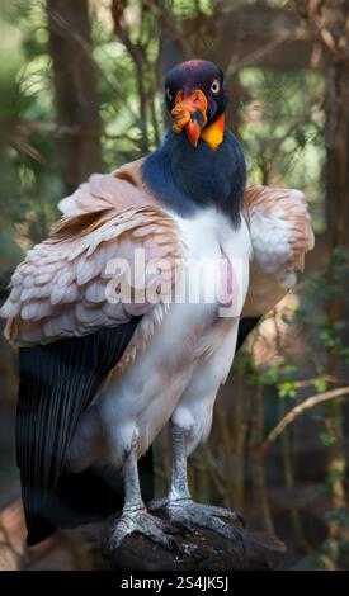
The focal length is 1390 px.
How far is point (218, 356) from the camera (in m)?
1.988
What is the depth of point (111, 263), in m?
1.840
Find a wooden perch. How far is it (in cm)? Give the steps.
Position in the image: (203, 553)
Endpoints: (97, 553), (284, 550)
Size in the image = sqrt((284 - 97)^2 + (553 - 550)^2) = 187 px
Physical size ≈ 26.0 cm
Depth = focal length * physical size / size in the image = 1390 * 26.0 / 187 = 193.3 cm
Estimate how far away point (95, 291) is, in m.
1.853
